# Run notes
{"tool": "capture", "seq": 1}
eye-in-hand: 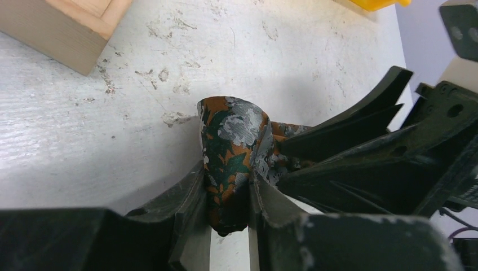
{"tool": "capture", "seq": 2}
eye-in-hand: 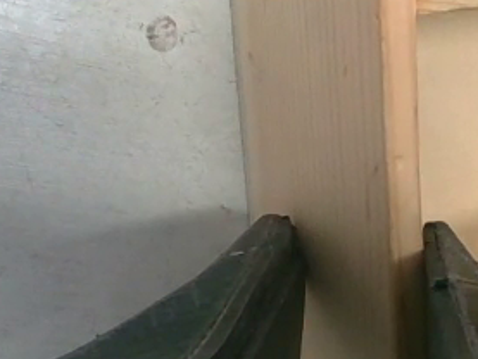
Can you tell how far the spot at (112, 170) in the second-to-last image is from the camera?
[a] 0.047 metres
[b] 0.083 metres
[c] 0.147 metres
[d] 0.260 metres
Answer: [c] 0.147 metres
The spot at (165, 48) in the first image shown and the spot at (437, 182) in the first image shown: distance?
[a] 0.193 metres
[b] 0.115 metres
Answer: [a] 0.193 metres
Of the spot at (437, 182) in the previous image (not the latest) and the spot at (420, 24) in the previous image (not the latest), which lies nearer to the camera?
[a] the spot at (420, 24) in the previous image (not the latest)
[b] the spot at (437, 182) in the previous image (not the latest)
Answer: [b] the spot at (437, 182) in the previous image (not the latest)
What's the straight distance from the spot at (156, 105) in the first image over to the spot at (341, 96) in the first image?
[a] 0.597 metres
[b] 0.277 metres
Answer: [b] 0.277 metres
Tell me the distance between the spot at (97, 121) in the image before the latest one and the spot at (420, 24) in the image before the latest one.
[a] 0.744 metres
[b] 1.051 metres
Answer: [a] 0.744 metres
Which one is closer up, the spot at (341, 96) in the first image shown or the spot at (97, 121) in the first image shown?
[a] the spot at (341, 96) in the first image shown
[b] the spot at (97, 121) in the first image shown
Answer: [b] the spot at (97, 121) in the first image shown
